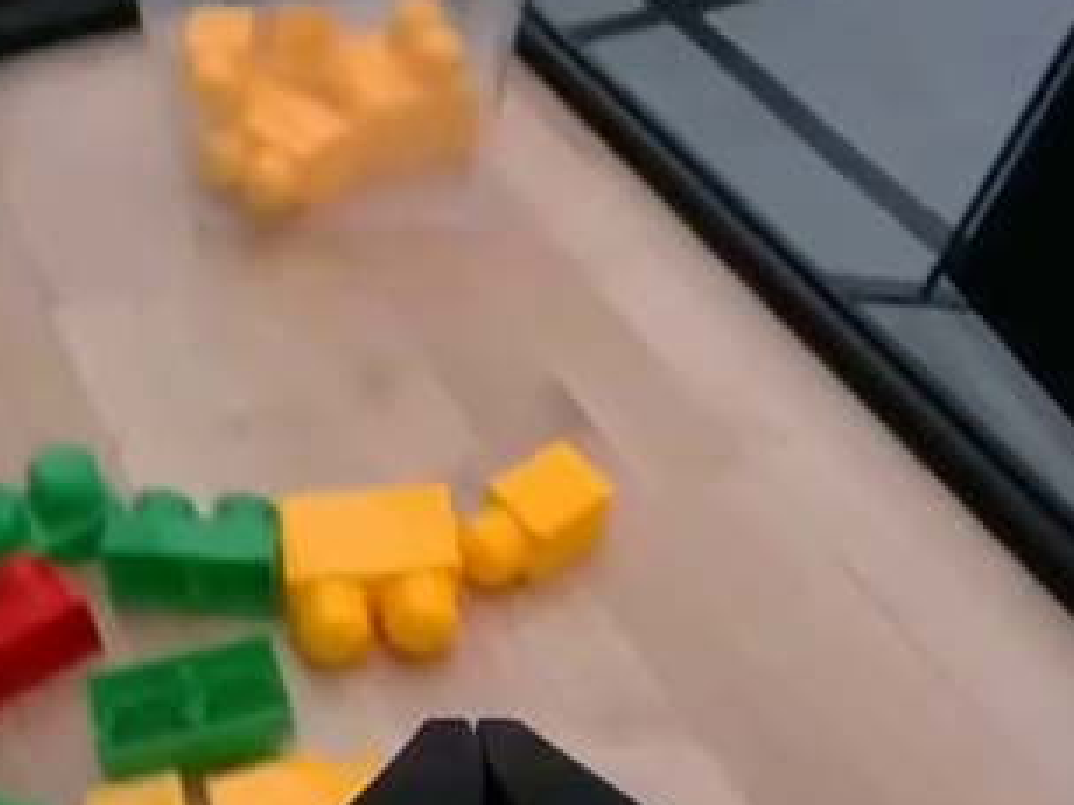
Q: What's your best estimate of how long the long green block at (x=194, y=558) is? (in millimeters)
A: 62 millimeters
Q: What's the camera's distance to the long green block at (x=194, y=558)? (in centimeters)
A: 40.2 centimeters
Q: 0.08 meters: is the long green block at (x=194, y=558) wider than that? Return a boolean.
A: false
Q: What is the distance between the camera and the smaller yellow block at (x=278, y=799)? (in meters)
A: 0.351 meters
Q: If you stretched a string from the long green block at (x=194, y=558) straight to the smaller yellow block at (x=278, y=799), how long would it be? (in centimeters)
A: 9.7 centimeters
